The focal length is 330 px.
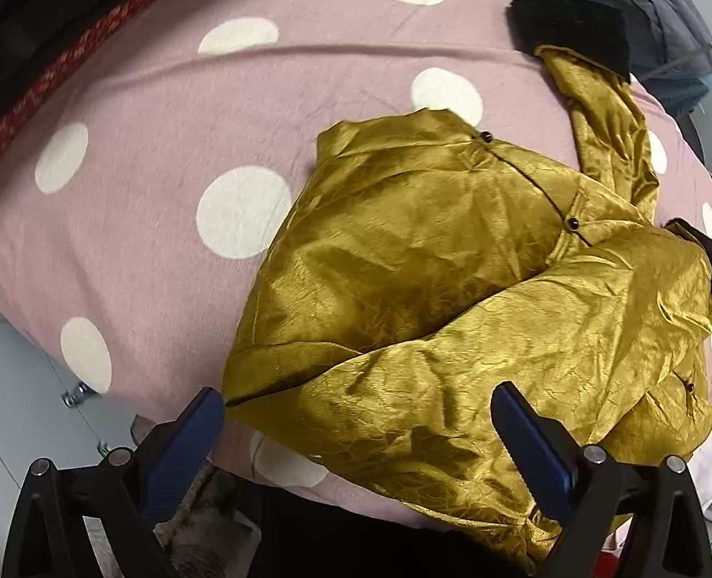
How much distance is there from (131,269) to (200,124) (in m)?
0.132

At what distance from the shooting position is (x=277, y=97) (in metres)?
0.241

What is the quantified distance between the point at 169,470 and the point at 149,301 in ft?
0.633

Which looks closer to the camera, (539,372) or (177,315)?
(539,372)

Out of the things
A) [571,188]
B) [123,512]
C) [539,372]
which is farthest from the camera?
[571,188]

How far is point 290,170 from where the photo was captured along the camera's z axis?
0.242 m

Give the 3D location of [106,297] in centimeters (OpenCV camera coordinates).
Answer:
(-20.5, 0.7, 21.6)

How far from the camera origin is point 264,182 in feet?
0.784

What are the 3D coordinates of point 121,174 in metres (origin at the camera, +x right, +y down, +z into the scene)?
(-0.203, -0.098, 0.221)

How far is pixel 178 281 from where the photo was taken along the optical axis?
0.228m

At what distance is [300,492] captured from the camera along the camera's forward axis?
24.2cm

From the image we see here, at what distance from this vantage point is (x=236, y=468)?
0.235 m

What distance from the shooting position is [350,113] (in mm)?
249

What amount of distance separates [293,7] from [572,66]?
298mm

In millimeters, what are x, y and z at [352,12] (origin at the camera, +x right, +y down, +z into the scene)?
(-5, -277, 247)

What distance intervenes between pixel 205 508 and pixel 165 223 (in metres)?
0.572

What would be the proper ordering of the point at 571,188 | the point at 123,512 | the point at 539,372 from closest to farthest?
1. the point at 123,512
2. the point at 539,372
3. the point at 571,188

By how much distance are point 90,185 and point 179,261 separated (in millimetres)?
126

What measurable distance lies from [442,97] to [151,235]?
0.277 metres

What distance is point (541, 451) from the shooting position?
74 millimetres

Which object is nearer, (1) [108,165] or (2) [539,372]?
(2) [539,372]

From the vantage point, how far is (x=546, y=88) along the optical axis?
26.8 centimetres
